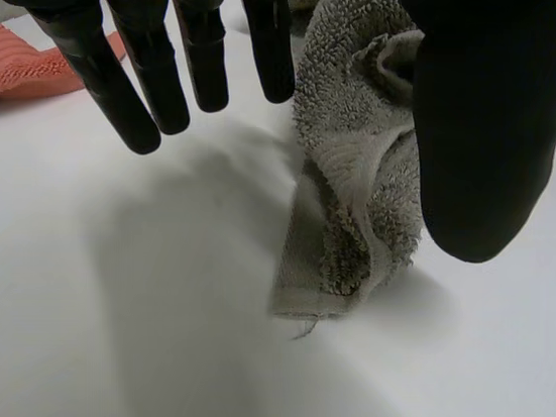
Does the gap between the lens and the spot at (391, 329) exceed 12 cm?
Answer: yes
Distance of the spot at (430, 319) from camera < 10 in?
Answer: yes
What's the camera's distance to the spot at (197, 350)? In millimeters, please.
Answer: 149 mm
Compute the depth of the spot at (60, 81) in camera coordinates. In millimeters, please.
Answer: 274 mm
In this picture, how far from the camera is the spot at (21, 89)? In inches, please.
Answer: 10.7 in
